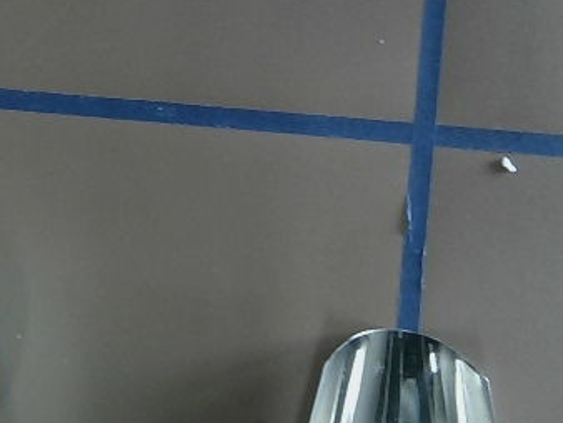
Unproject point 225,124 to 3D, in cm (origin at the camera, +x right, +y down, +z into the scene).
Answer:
(-2.6, -4.1, 35.7)

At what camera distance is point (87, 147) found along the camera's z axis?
36.1 centimetres

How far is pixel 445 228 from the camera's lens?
35.2 cm

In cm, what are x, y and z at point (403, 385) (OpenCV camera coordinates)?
(5.2, 7.4, 33.8)

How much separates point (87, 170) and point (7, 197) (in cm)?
4.1

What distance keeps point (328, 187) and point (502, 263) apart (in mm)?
84

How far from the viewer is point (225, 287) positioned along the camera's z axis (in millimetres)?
358

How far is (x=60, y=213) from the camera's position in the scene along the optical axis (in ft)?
1.191

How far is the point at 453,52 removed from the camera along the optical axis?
0.350 m

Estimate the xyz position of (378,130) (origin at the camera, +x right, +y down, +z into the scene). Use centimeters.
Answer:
(4.5, -3.7, 35.3)

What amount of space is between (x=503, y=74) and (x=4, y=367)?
269 mm

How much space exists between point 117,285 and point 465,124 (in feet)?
0.581

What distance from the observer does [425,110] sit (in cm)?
35.1

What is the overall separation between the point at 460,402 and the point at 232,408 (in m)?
0.102

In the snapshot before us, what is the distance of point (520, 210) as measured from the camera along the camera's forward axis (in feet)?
1.147

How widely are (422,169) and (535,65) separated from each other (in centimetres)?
6.9

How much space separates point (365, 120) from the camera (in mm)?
353

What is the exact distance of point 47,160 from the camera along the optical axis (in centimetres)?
36.3
